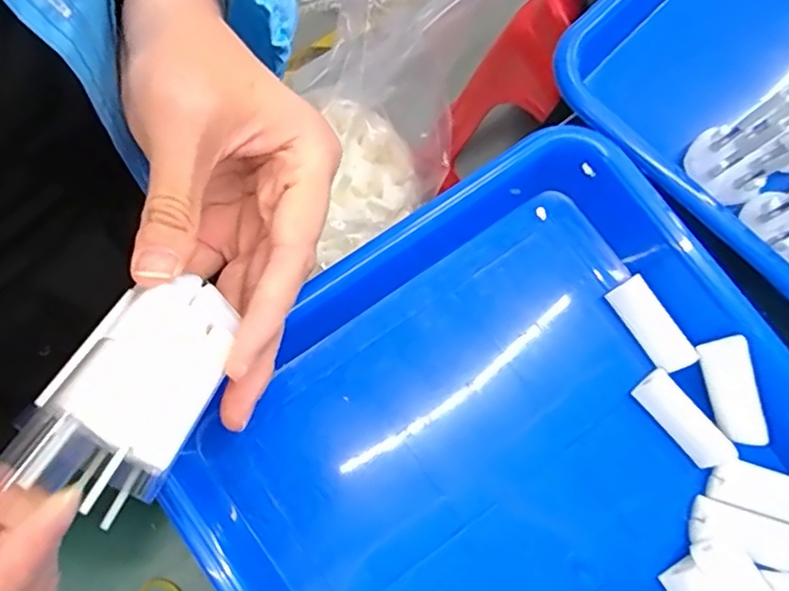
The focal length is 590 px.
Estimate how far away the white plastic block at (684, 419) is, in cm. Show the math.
Edge pixels: (644, 378), (722, 464)
Physical size ≈ 5.1 cm
Apparent size = √((722 − 644)² + (464 − 378)²) = 116 px
Distance = focal length × physical size ÷ apparent size = 590 × 5.1 ÷ 116 = 25.9 cm
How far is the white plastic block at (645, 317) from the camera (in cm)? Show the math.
Edge pixels: (620, 284), (683, 368)
Physical size ≈ 4.8 cm
Apparent size = √((683 − 620)² + (368 − 284)²) = 105 px
Distance = focal length × physical size ÷ apparent size = 590 × 4.8 ÷ 105 = 27.0 cm
